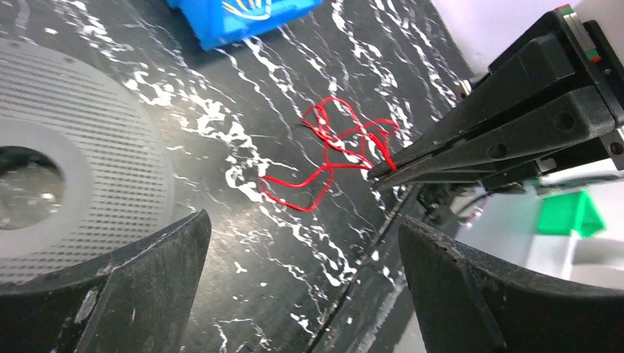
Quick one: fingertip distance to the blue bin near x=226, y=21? About 24.5 centimetres from the blue bin.
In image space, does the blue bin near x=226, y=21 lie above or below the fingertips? In the picture, the blue bin near x=226, y=21 is above the fingertips.
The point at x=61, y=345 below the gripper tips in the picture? Yes.
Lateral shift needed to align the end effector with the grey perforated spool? Approximately 16.5 centimetres left.
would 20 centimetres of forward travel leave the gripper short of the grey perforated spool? No
